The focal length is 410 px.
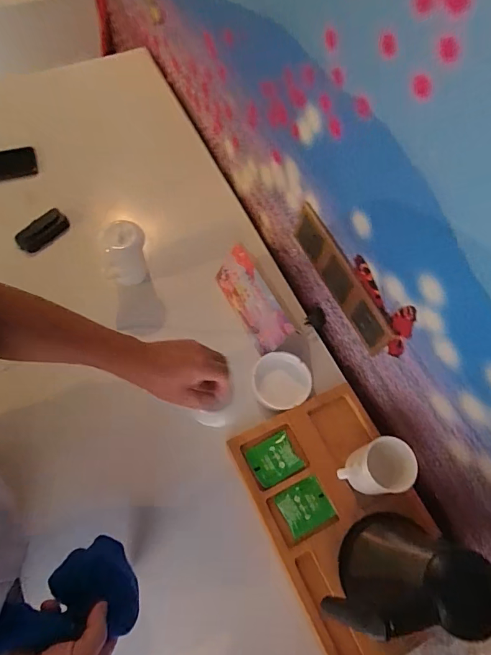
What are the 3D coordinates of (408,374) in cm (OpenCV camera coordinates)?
(23.2, 6.7, 59.3)

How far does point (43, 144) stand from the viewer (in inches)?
38.53

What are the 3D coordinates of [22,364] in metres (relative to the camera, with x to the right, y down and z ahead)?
(-0.379, 0.063, 0.683)

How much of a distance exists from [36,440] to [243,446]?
13.24 inches

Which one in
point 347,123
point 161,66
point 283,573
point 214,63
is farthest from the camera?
point 161,66

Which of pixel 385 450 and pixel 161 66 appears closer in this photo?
pixel 385 450

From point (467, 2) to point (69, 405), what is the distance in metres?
0.700

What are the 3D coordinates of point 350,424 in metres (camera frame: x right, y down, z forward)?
(0.176, 0.164, 0.696)

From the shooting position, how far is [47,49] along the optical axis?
1.476 metres

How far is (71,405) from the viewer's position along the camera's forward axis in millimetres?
679

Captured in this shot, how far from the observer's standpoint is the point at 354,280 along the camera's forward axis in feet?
2.044

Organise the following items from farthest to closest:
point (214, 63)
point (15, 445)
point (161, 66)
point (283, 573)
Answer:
point (161, 66) → point (214, 63) → point (15, 445) → point (283, 573)

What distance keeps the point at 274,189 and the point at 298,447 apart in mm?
465

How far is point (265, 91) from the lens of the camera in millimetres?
673

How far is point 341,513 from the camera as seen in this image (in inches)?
24.55

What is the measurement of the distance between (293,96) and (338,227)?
195 mm

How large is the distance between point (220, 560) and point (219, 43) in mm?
870

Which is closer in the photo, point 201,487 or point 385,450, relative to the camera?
point 385,450

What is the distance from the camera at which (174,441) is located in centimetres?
68.0

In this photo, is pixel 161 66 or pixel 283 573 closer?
pixel 283 573

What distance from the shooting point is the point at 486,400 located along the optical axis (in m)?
0.478

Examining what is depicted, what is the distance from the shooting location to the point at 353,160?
1.771 ft

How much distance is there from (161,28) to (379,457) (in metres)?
1.092
